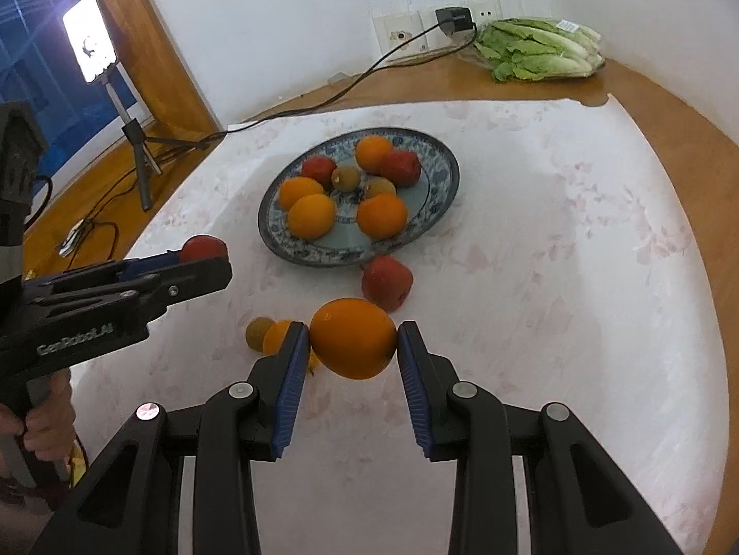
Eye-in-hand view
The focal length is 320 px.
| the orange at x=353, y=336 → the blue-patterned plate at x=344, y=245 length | 135 millimeters. |
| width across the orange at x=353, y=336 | 33 millimeters. |
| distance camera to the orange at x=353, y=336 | 109 millimeters. |
